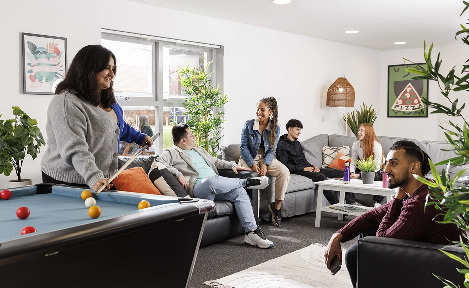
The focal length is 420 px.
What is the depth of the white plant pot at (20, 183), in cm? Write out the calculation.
Endpoints: (9, 183), (32, 182)
Physical size ≈ 17.9 cm
Apparent size = √((32 - 9)² + (183 - 182)²) = 23 px
Depth = focal length × physical size / apparent size = 420 × 17.9 / 23 = 326.9 cm
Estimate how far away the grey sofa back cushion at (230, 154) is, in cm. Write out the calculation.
Endpoints: (220, 150), (240, 150)
Physical size ≈ 23.9 cm
Apparent size = 240 - 220 = 20 px
Depth = focal length × physical size / apparent size = 420 × 23.9 / 20 = 501.9 cm
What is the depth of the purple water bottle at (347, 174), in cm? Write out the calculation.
Endpoints: (346, 162), (346, 183)
Physical size ≈ 22.4 cm
Apparent size = 183 - 162 = 21 px
Depth = focal length × physical size / apparent size = 420 × 22.4 / 21 = 448.0 cm
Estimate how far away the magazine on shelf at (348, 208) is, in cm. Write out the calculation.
Endpoints: (330, 206), (366, 210)
Physical size ≈ 37.2 cm
Apparent size = √((366 - 330)² + (210 - 206)²) = 36 px
Depth = focal length × physical size / apparent size = 420 × 37.2 / 36 = 434.0 cm
